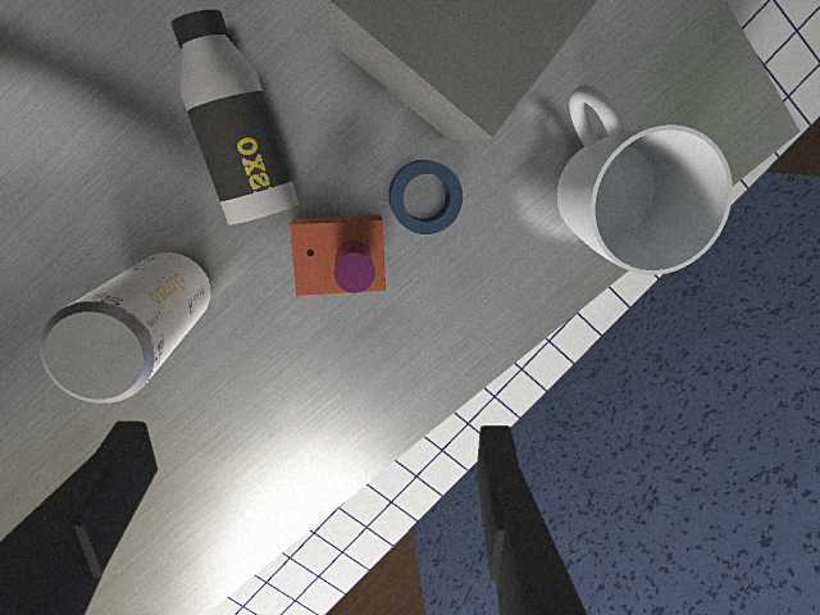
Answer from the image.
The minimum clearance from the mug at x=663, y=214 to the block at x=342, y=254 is 123 millimetres.
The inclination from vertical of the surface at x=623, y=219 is 90°.
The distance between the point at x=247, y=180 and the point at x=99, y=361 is 134 millimetres.
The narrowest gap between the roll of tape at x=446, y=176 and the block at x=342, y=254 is 9 millimetres.
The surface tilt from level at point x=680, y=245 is 86°.
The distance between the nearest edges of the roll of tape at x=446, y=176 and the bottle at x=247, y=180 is 60 millimetres.
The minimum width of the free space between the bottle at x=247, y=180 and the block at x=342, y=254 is 11 millimetres.
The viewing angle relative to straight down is 17°.
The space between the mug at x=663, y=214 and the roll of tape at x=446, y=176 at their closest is 69 millimetres.
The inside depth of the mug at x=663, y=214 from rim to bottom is 74 millimetres.
